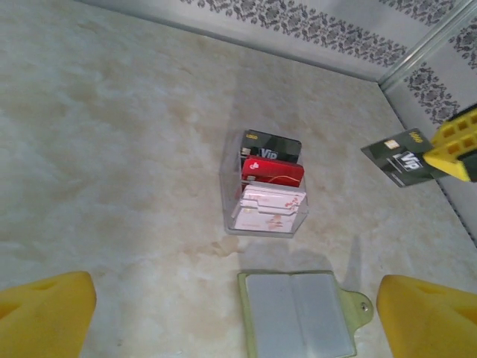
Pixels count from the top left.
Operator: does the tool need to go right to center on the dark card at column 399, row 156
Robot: yep
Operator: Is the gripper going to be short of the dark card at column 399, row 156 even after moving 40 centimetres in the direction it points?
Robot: nope
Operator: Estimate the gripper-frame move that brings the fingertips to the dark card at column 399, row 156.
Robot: 16.1 centimetres to the right, 3.2 centimetres down, 20.0 centimetres forward
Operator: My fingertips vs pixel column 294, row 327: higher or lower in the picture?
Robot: higher
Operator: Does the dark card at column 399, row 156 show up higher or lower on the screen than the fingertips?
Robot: higher
